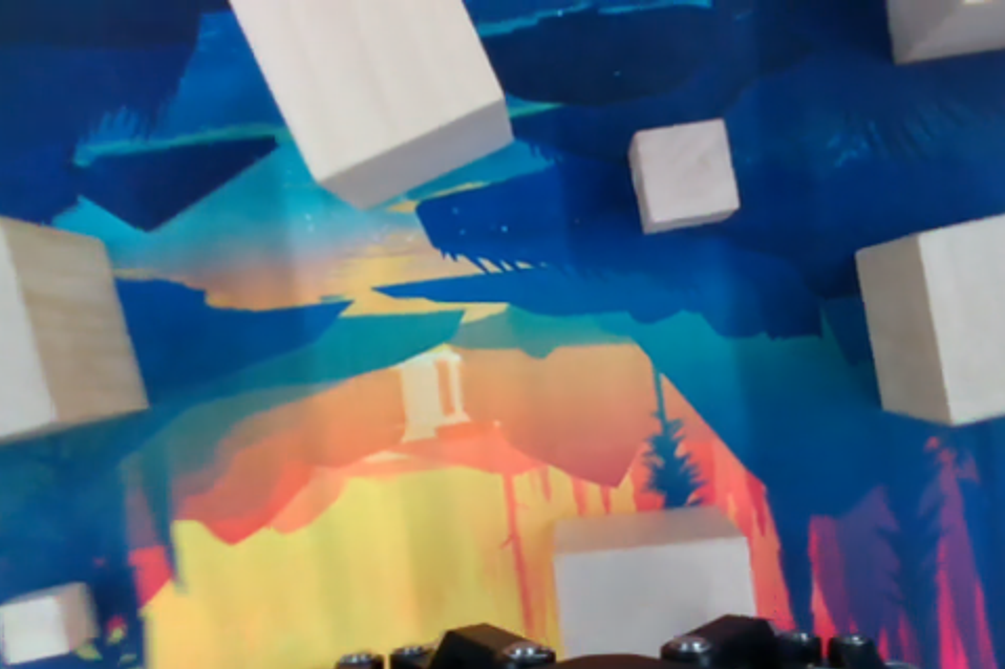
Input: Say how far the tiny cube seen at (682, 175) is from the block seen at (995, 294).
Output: Approximately 102 mm.
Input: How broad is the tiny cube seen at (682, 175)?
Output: Approximately 32 mm.
